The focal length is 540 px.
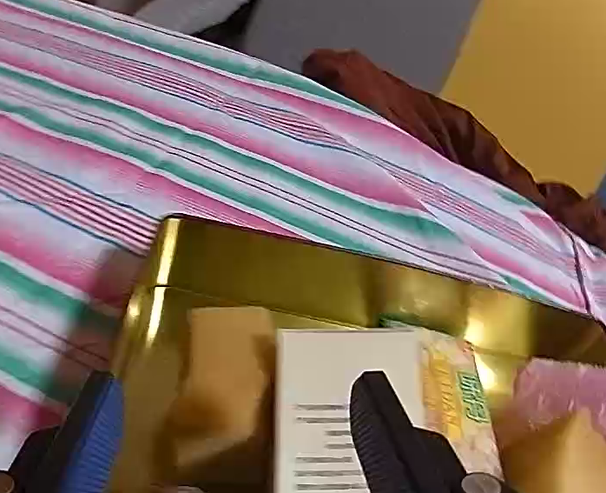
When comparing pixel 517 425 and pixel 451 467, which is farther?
pixel 517 425

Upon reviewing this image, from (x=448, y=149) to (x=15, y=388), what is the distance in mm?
498

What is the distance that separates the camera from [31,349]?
226mm

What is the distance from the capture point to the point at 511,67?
894 millimetres

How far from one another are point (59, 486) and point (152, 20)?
0.605 m

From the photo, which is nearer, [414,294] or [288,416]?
[288,416]

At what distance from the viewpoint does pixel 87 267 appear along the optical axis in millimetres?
272

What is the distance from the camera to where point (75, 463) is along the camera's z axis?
8.0 cm

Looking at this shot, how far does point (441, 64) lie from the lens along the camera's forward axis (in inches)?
36.14

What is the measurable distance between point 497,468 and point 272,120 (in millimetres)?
320

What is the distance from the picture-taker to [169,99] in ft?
1.375

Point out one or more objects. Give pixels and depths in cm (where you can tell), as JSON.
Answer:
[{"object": "white carton", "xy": [326, 467], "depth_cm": 15.9}, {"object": "gold tin box", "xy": [161, 293]}, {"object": "brown cloth", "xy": [465, 136], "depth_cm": 58.0}]

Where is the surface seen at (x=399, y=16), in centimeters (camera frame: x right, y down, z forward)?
(18.3, -41.0, 89.4)

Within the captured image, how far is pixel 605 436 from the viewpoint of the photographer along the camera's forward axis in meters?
0.229

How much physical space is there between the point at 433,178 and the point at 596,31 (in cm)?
67.8

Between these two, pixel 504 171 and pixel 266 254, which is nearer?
pixel 266 254

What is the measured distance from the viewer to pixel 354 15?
2.976ft

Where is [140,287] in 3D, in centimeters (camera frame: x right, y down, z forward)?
(-6.7, 1.7, 21.2)
